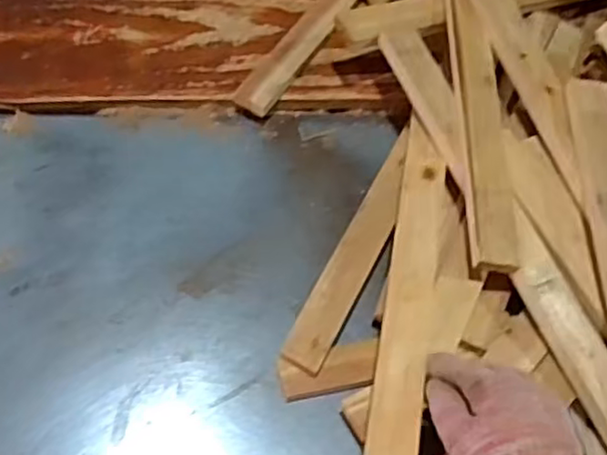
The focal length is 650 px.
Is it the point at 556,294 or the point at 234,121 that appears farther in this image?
the point at 234,121

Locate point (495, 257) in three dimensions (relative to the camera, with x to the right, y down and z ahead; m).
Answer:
(0.164, 0.029, 0.587)

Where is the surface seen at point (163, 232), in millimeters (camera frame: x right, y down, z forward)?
(-146, 7, 667)

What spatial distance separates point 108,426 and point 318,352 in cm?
19.8

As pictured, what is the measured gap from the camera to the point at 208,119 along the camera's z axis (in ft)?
2.439

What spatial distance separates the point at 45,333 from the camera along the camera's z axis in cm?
58.5

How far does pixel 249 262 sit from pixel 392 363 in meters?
0.195

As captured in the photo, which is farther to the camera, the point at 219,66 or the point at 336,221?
the point at 219,66

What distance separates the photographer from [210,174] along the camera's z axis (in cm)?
71.6

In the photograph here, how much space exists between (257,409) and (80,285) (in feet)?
0.690

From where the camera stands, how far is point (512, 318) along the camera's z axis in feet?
2.028

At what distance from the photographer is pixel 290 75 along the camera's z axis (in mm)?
757

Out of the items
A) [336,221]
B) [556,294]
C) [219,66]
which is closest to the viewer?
[556,294]

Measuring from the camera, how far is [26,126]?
2.308ft

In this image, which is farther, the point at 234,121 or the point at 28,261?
the point at 234,121

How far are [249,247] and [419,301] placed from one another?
19.0 centimetres

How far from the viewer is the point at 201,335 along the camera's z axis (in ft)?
2.000

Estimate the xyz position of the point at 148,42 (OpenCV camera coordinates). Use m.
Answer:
(-0.183, -0.212, 0.780)

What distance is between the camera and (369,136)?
2.493 ft

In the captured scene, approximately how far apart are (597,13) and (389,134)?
1.017 feet

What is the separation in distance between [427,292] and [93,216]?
0.344 meters

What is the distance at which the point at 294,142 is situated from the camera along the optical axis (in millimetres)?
748

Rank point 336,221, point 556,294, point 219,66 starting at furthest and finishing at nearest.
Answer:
point 219,66, point 336,221, point 556,294
